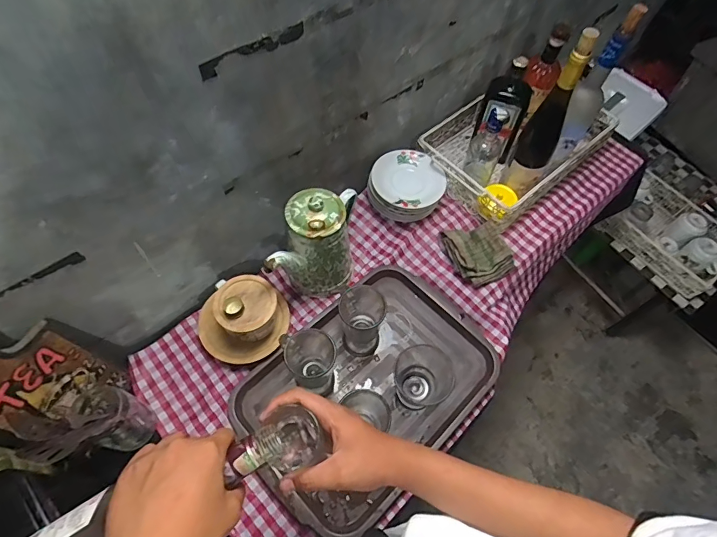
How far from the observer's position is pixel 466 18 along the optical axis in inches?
29.36

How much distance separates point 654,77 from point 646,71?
48 millimetres

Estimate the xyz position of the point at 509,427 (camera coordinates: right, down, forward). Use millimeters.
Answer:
(520, 548, 1430)

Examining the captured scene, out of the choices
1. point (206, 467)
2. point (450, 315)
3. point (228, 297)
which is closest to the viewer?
point (206, 467)

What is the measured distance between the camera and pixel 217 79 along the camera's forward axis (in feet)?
1.649

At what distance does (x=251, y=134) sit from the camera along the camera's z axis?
593mm

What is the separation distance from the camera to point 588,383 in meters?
1.532

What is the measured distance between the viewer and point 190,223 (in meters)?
0.648

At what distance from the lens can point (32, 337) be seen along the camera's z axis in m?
0.566

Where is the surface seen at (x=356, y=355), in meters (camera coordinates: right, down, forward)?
(-0.002, 0.159, 0.766)

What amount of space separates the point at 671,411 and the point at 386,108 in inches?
60.85

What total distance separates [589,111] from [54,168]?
2.739ft

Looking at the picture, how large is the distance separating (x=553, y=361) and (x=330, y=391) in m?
1.132

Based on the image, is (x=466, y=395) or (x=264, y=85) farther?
(x=466, y=395)

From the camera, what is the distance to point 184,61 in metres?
0.461

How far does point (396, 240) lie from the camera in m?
0.867

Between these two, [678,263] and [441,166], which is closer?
[441,166]

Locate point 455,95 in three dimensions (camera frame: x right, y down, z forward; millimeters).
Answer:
(212, -377, 910)

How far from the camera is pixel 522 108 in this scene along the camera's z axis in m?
0.828

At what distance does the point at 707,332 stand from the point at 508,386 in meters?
0.850

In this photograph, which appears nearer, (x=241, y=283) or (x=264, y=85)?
(x=264, y=85)

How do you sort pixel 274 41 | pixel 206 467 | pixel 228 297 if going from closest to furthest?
pixel 206 467
pixel 274 41
pixel 228 297

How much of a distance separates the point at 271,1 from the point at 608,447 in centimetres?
162.6
